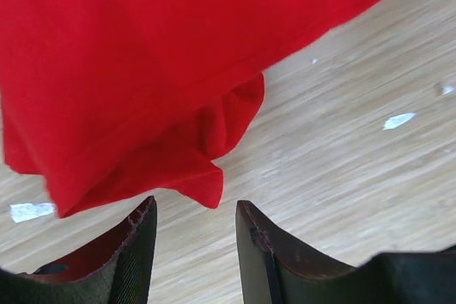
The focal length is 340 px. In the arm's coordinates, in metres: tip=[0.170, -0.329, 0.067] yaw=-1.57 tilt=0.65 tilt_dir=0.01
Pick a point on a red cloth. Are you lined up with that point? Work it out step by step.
Red cloth: at (125, 63)
Going straight down, the gripper lands at: (199, 186)
Error right in the image ≈ -0.028 m
Error up in the image ≈ 0.062 m
Image right, in the arm's axes = (cos(yaw), sin(yaw)) = (cos(-1.57), sin(-1.57)) = (0.001, -1.000)
Image up, in the arm's axes = (-sin(yaw), cos(yaw)) = (1.000, 0.001)
Move = error right × image right + error up × image up = -0.028 × (0.001, -1.000) + 0.062 × (1.000, 0.001) = (0.062, 0.028) m
Target = tip + move = (0.170, -0.329) + (0.062, 0.028) = (0.232, -0.301) m
Distance to move = √(0.062² + 0.028²) = 0.068 m
Lined up (within 0.02 m)? 0.068 ≥ 0.02, so no
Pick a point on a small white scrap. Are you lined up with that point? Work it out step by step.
Small white scrap: at (22, 212)
Going straight down, the gripper lands at: (199, 186)
Error right in the image ≈ -0.113 m
Error up in the image ≈ -0.024 m
Image right, in the arm's axes = (cos(yaw), sin(yaw)) = (cos(-1.57), sin(-1.57)) = (0.001, -1.000)
Image up, in the arm's axes = (-sin(yaw), cos(yaw)) = (1.000, 0.001)
Move = error right × image right + error up × image up = -0.113 × (0.001, -1.000) + (-0.024) × (1.000, 0.001) = (-0.024, 0.113) m
Target = tip + move = (0.170, -0.329) + (-0.024, 0.113) = (0.146, -0.216) m
Distance to move = √((-0.024)² + 0.113²) = 0.116 m
Lined up (within 0.02 m)? 0.116 ≥ 0.02, so no
